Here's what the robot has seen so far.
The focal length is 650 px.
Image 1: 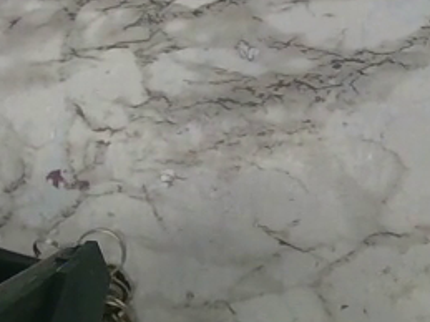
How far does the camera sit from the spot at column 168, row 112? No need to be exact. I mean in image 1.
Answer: 12 in
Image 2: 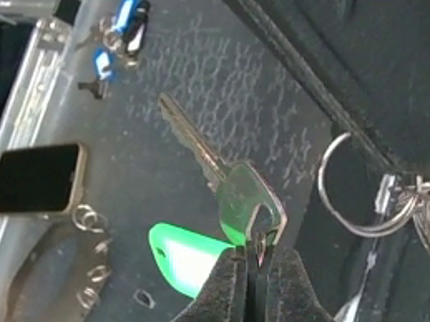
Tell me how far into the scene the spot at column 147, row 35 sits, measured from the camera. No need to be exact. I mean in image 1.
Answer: 13 in
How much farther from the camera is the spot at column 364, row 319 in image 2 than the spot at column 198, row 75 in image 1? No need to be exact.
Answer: 4 in
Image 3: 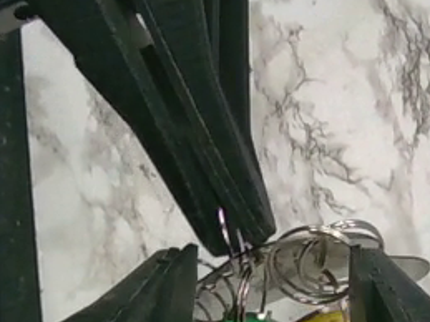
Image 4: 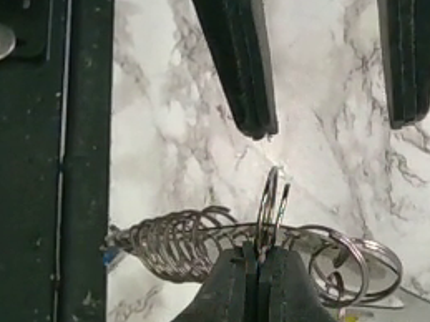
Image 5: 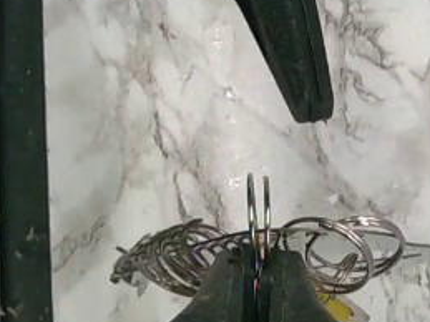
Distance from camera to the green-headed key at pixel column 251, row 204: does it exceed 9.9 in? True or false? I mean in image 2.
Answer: False
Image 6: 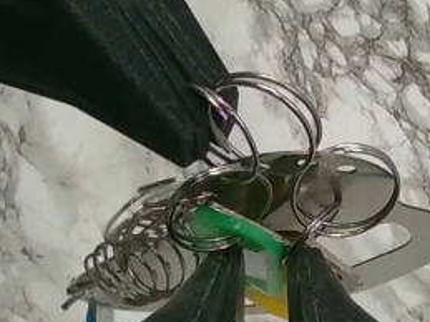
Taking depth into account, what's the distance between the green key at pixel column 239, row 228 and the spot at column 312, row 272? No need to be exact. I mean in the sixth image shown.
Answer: 1 in
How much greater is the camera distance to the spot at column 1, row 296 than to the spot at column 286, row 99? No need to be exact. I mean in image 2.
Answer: 8 in
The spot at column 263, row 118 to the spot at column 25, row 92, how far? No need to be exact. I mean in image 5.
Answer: 6 in
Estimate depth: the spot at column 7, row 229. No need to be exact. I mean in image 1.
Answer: 14 in
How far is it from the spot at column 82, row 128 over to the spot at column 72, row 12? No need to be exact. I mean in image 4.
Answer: 4 in
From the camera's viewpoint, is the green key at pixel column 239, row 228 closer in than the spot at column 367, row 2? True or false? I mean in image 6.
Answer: True
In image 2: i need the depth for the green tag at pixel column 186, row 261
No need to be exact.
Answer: 7 in
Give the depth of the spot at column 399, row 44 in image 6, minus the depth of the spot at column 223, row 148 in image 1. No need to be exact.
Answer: 8 in
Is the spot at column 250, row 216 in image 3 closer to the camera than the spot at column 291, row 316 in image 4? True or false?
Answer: False
